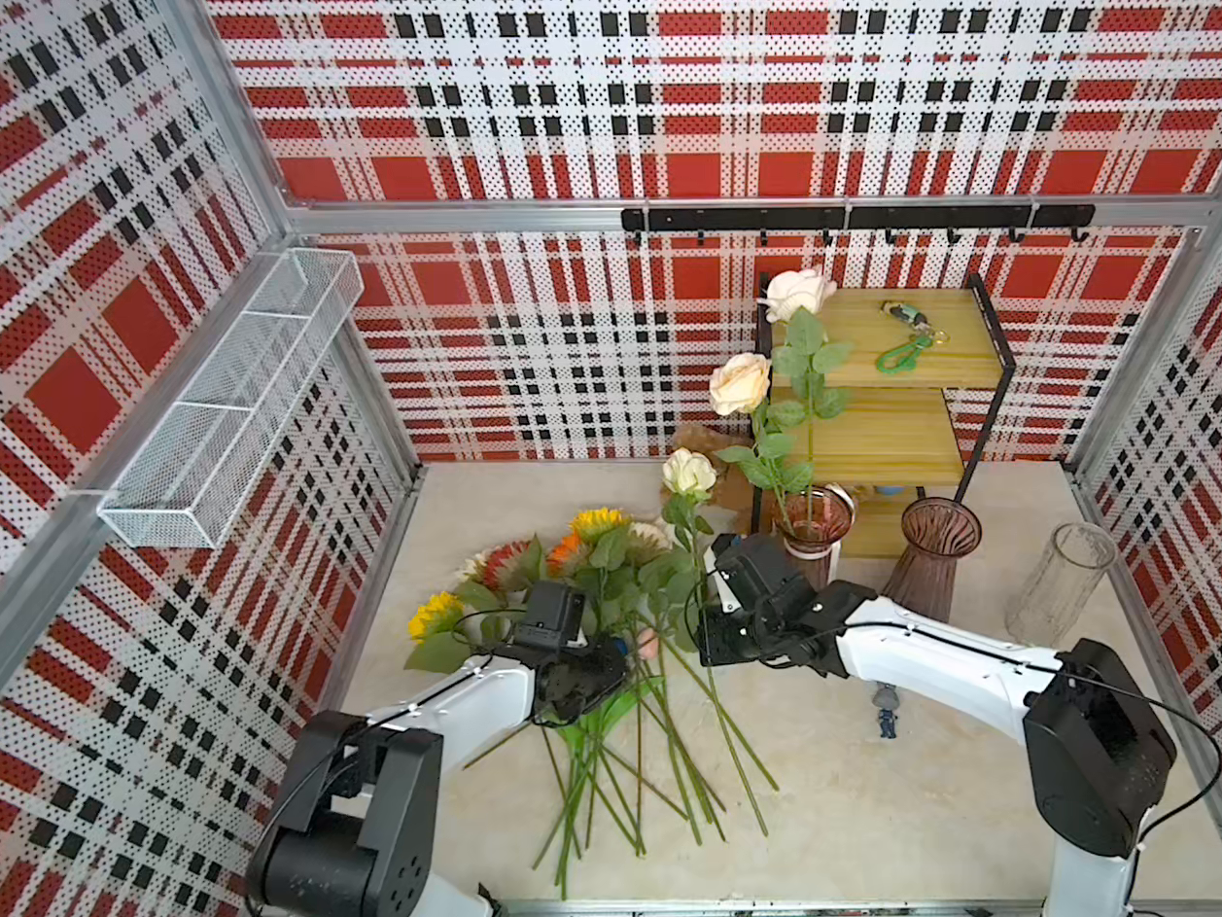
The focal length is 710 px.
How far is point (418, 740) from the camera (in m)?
0.478
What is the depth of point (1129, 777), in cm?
49.4
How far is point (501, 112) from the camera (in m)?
0.838
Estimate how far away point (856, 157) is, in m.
0.882
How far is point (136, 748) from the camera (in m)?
0.698
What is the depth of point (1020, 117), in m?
0.848
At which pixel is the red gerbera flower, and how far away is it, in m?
(505, 568), 0.988 m
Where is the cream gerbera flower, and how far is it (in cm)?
(473, 566), 103.1 cm
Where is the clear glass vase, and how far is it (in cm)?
(1075, 560), 86.7 cm
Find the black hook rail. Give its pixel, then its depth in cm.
(951, 220), 91.3 cm
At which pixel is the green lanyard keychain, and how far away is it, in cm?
(899, 359), 87.4 cm
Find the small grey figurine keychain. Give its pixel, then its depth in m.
(887, 698), 0.948 m
